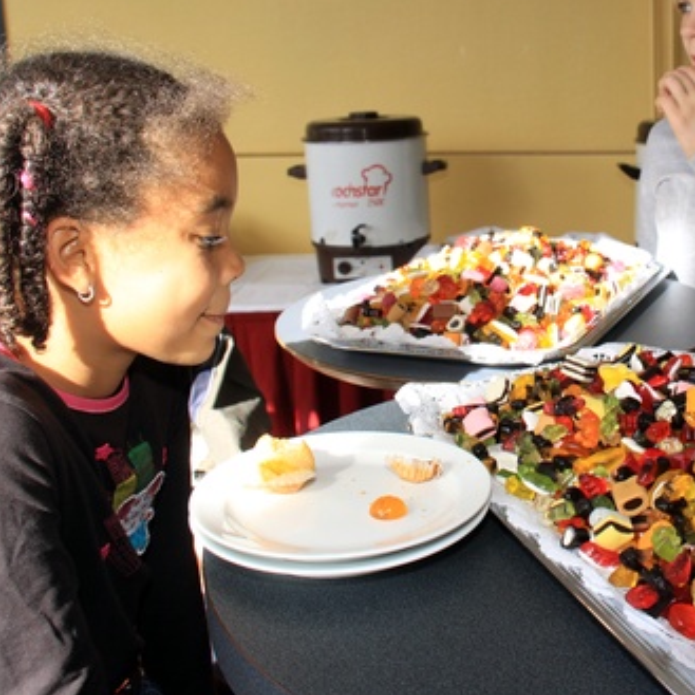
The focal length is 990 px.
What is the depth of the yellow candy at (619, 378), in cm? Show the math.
Edge pixels: (599, 377), (638, 377)
Real size ≈ 4.7 cm
Size in the image = 638 − 599 = 39 px
Distance from the camera = focal length × real size / size in the image = 990 × 4.7 / 39 = 119.3 cm
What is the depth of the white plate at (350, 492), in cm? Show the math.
Edge pixels: (189, 503), (489, 503)
Real size ≈ 30.4 cm
Size in the image = 489 − 189 = 300 px
Distance from the camera = focal length × real size / size in the image = 990 × 30.4 / 300 = 100.3 cm
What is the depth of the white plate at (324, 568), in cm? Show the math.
Edge pixels: (197, 546), (484, 519)
Real size ≈ 26.1 cm
Size in the image = √((484 − 197)² + (546 − 519)²) = 288 px
Distance from the camera = focal length × real size / size in the image = 990 × 26.1 / 288 = 89.7 cm
